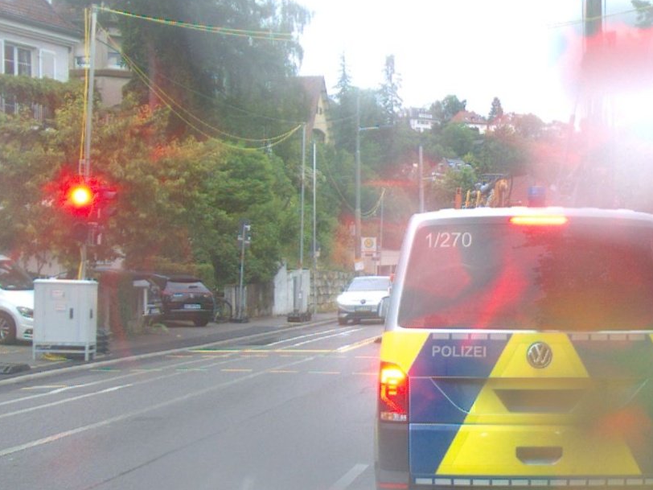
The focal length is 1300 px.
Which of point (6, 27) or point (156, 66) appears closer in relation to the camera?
point (6, 27)

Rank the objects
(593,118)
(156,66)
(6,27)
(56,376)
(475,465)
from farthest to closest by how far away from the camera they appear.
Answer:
(593,118) > (156,66) > (6,27) > (56,376) > (475,465)

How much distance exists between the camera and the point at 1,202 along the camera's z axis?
3162cm

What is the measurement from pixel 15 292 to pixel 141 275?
7.80m

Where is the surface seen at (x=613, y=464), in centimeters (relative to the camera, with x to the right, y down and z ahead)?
(153, 112, 680)

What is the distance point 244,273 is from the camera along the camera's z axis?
134ft

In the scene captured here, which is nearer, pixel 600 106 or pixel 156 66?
pixel 156 66

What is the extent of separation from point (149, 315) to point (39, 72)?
12045 millimetres

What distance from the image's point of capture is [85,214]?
24.1 meters

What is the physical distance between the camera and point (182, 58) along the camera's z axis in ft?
153

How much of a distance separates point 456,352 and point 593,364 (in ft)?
2.45

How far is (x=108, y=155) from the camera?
29326 millimetres

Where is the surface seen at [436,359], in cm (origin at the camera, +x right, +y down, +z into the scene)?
(59, 59, 703)

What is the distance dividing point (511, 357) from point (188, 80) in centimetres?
4045

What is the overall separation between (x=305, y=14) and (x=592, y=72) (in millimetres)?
15424

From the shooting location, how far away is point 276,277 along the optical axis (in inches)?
1853

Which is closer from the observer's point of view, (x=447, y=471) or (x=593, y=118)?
(x=447, y=471)

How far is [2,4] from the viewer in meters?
40.3

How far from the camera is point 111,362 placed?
2327cm

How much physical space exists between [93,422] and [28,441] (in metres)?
1.39

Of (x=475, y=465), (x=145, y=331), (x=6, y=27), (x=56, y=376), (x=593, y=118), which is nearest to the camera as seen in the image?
(x=475, y=465)

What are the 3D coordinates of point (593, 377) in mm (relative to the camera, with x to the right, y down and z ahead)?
(1432, 682, 6859)

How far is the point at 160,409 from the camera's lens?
1557cm
